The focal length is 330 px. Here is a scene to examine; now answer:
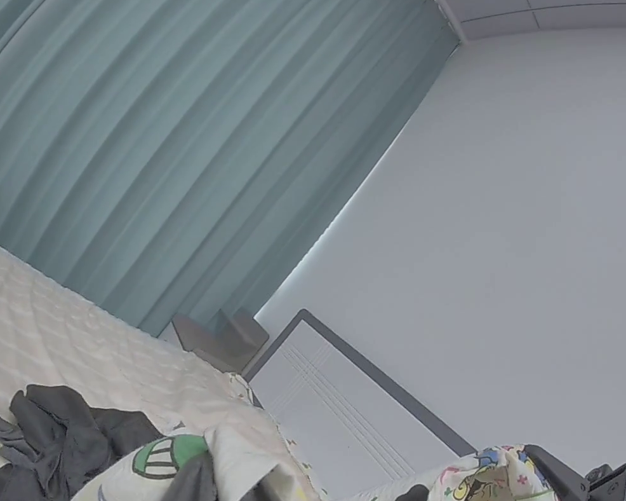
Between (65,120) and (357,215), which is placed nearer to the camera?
(65,120)

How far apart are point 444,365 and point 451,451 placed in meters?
0.263

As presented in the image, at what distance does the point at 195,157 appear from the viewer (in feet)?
4.392

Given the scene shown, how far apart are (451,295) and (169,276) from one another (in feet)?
3.853

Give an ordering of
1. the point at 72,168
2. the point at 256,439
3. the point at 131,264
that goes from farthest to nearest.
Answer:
the point at 131,264, the point at 72,168, the point at 256,439

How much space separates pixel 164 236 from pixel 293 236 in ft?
2.208

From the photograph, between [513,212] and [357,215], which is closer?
[513,212]

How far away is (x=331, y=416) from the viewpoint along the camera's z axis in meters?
1.067

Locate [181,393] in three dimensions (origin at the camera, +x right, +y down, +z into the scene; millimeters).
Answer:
(-366, 412, 834)

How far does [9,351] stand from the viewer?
0.449 m

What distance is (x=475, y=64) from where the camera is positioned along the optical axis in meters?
1.852

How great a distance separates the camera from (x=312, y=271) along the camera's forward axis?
1.693 m

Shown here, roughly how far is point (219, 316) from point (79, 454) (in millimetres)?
1362

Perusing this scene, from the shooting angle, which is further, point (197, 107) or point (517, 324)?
point (197, 107)

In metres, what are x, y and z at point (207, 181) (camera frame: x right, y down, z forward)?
(-0.458, -0.316, 1.404)

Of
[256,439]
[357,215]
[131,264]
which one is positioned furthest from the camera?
[357,215]

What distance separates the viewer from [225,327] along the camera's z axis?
163.4 centimetres

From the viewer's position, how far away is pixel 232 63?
1330 millimetres

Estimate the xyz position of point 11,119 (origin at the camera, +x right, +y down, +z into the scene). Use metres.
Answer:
(-1.103, -0.556, 0.872)

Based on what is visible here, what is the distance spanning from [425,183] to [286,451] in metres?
1.282

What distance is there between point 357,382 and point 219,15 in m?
1.578

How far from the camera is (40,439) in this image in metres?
0.308

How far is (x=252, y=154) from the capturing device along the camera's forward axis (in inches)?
58.70
